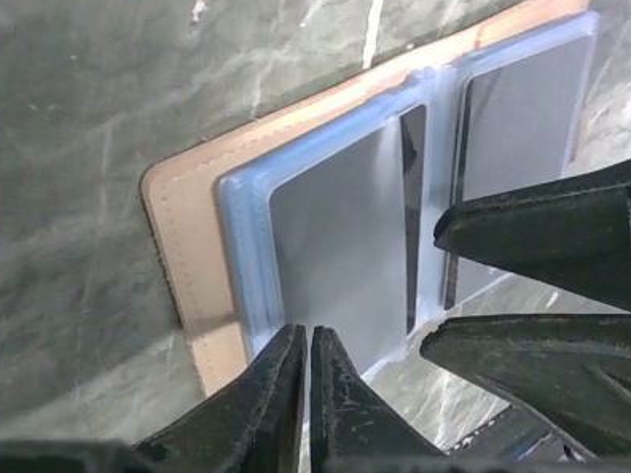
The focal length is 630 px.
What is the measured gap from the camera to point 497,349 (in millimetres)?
136

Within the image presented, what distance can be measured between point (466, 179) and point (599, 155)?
123mm

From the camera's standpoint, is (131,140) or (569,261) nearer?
(131,140)

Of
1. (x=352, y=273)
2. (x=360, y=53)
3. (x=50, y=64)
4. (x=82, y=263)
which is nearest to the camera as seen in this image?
(x=50, y=64)

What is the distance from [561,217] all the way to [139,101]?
105 millimetres

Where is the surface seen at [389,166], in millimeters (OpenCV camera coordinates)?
(19, -18, 164)

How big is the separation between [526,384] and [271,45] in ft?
0.31

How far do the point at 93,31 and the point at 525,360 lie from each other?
4.27 inches

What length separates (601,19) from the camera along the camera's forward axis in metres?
0.22

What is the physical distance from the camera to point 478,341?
137 millimetres

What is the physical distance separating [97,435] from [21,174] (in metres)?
0.07

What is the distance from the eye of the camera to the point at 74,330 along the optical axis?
131 mm

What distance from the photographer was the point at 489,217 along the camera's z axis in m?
0.16

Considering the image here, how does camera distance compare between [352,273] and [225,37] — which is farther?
[352,273]

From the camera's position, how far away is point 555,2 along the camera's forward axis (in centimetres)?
19.4

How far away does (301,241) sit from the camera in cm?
15.3

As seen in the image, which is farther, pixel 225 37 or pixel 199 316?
pixel 199 316

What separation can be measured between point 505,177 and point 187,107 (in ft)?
0.38

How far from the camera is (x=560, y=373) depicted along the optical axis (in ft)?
0.45

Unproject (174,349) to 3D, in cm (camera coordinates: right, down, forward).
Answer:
(-3.4, 2.8, 15.3)

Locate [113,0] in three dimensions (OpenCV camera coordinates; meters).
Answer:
(-0.034, -0.039, 0.107)

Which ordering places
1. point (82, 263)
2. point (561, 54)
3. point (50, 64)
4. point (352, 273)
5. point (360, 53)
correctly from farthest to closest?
point (561, 54)
point (352, 273)
point (360, 53)
point (82, 263)
point (50, 64)

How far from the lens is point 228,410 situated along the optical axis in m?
0.09
